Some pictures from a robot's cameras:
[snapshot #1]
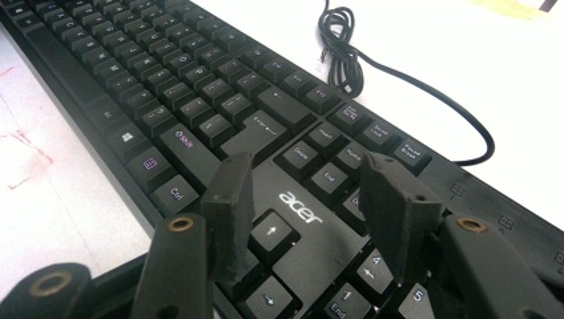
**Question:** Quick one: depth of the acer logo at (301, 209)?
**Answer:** Approximately 5.2 inches.

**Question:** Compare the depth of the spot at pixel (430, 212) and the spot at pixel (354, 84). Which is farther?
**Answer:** The spot at pixel (354, 84).

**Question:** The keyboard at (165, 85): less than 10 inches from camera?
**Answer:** Yes.

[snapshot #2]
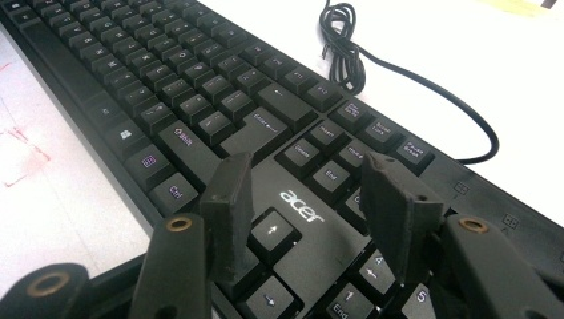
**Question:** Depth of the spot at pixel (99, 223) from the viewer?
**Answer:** Approximately 5.5 inches.

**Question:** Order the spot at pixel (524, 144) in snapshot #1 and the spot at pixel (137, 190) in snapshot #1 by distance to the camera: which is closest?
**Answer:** The spot at pixel (137, 190) in snapshot #1.

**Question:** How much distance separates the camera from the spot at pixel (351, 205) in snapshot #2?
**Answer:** Approximately 5.0 inches.

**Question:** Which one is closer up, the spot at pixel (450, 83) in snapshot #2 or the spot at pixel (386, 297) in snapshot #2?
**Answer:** The spot at pixel (386, 297) in snapshot #2.

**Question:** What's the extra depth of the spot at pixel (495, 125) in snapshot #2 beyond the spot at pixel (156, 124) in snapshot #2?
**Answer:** Approximately 1.5 inches.

